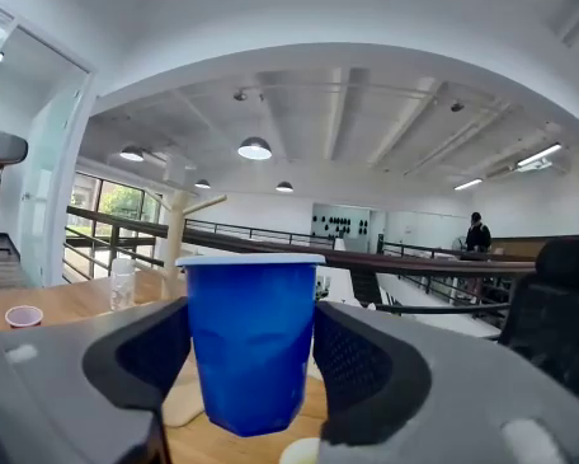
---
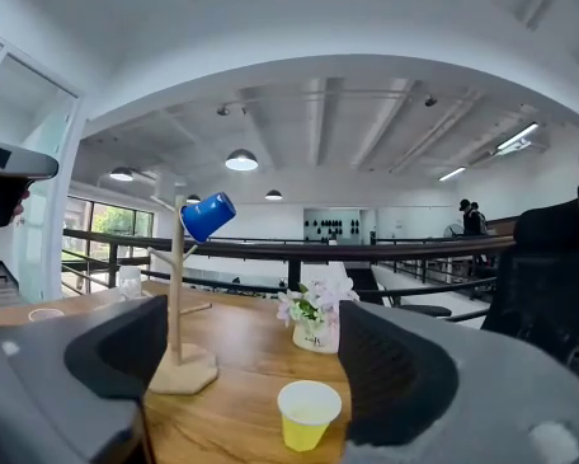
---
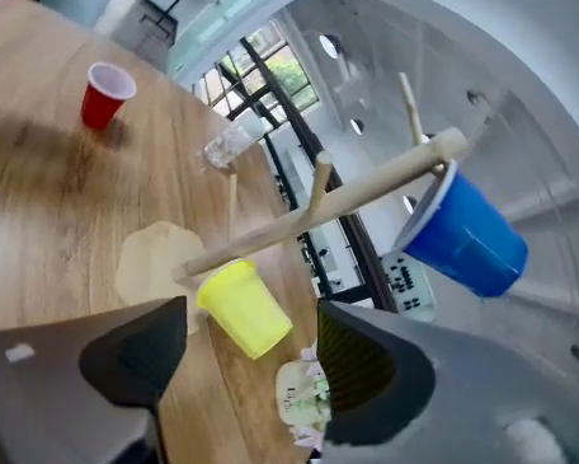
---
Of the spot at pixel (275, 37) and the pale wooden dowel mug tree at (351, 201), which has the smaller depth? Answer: pale wooden dowel mug tree at (351, 201)
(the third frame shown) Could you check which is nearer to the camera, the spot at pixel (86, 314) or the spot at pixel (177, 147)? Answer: spot at pixel (86, 314)
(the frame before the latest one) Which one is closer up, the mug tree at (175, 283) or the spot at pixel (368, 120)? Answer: mug tree at (175, 283)
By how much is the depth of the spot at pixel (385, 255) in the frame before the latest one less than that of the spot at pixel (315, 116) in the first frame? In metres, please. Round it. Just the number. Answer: 2.9
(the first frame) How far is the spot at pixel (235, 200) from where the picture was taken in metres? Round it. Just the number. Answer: 6.9
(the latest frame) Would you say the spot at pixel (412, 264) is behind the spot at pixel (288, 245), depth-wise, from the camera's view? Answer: Yep
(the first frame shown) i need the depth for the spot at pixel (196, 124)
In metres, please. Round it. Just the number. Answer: 3.8
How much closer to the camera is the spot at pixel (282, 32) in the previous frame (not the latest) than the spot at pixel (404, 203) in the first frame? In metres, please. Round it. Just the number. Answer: 5.4
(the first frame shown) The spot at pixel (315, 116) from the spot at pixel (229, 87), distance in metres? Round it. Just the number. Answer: 2.0
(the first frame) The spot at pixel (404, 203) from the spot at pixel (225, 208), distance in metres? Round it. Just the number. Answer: 6.5
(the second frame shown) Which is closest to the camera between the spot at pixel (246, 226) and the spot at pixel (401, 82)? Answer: spot at pixel (401, 82)
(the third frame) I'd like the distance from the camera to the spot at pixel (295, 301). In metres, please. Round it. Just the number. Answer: 0.5
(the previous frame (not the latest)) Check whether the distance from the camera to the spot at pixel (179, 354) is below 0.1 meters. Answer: Nope
